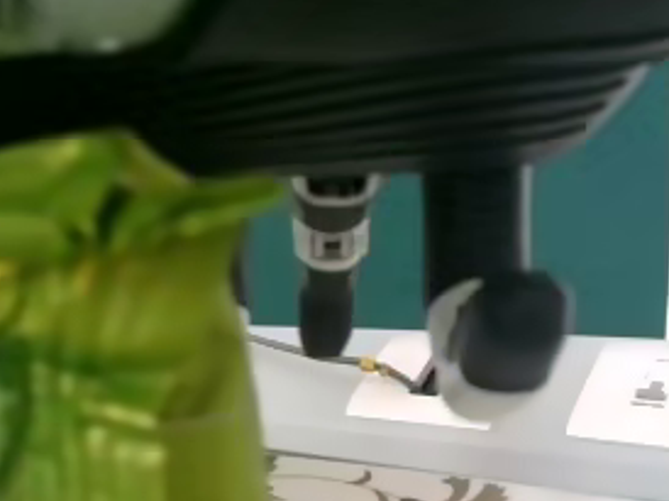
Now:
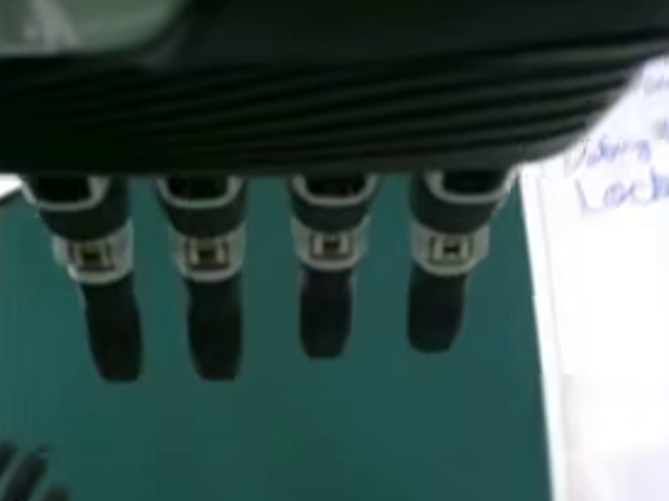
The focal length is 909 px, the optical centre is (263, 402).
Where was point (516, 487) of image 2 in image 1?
[634, 227]
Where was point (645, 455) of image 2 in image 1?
out of view
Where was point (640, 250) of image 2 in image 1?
out of view
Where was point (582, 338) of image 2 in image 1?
out of view
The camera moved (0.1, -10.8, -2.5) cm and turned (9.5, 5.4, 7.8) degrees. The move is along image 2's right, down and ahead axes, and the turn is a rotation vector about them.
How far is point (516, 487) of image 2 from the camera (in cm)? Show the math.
Match in image 1: (634, 227)
Lens distortion: too large to triangulate
Estimated depth ≈ 62.9 cm
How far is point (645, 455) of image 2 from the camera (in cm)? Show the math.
Match in image 1: out of view, so can't triangulate
Estimated depth ≈ 57.6 cm
